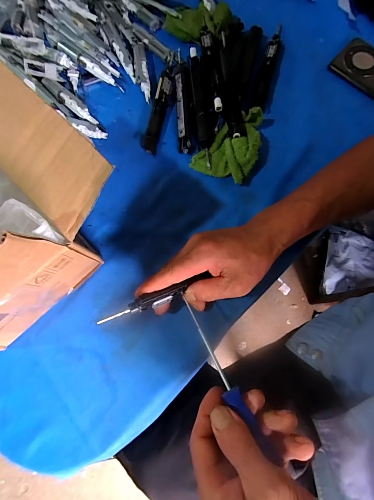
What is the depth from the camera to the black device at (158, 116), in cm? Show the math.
Edges: (169, 67), (147, 152)
Physical size across the line of sight ≈ 12.6 cm
Size in pixels = √((169 − 147)² + (152 − 67)²) = 88 px
Focal length ≈ 260 px
Depth = focal length × physical size / size in pixels = 260 × 12.6 / 88 = 37.2 cm
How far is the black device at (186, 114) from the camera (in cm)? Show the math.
Edges: (182, 61), (188, 154)
Physical size across the line of sight ≈ 13.3 cm
Size in pixels = √((188 − 182)² + (154 − 61)²) = 93 px
Depth = focal length × physical size / size in pixels = 260 × 13.3 / 93 = 37.2 cm
